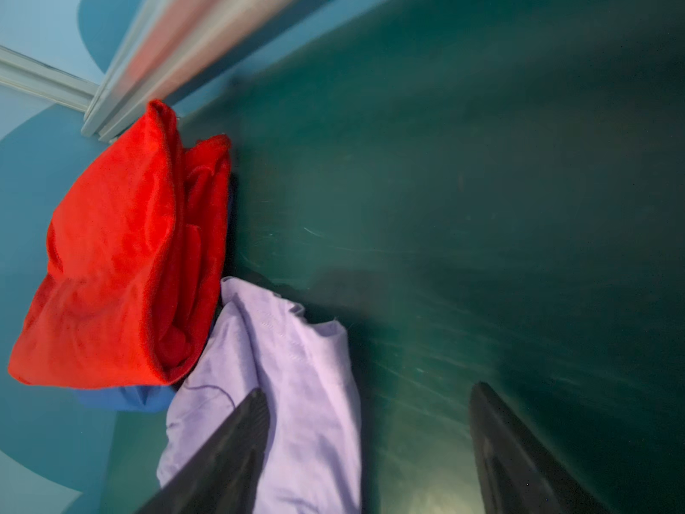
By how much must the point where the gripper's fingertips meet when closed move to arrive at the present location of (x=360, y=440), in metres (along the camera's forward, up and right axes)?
(0.046, -0.038, 0.003)

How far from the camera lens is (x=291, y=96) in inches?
8.60

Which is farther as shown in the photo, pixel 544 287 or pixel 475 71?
pixel 475 71

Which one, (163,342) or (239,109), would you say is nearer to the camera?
(163,342)

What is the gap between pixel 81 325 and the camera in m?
0.231

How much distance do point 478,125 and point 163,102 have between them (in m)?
0.242

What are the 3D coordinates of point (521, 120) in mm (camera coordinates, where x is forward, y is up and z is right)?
(103, 49, 69)

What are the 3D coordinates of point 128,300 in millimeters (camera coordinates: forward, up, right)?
(209, -27, -145)

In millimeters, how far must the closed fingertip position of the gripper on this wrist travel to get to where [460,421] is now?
44

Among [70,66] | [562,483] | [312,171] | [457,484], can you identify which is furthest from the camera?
[70,66]

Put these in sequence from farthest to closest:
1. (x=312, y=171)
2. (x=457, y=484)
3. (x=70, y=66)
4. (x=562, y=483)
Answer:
(x=70, y=66), (x=312, y=171), (x=457, y=484), (x=562, y=483)

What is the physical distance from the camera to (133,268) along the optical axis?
0.229 meters

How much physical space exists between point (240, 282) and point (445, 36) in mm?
192

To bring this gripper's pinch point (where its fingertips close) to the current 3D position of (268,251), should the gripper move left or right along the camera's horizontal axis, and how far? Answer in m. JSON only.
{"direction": "left", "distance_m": 0.060}

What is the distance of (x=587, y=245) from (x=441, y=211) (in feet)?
0.173

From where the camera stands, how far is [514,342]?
99mm

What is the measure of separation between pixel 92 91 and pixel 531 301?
543mm

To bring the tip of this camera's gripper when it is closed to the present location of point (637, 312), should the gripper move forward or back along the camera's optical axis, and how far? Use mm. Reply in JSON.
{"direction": "back", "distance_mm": 19}

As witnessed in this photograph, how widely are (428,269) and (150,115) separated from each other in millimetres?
238

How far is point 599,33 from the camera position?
3.43 inches

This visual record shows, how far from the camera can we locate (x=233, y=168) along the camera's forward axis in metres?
0.276

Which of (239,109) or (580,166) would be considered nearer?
(580,166)

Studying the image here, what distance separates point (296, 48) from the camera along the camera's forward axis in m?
0.222

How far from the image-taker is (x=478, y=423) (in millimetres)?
87

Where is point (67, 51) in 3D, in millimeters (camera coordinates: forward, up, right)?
(328, 213, -303)

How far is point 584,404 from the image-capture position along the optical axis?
8.5cm

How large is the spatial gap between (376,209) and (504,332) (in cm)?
8.0
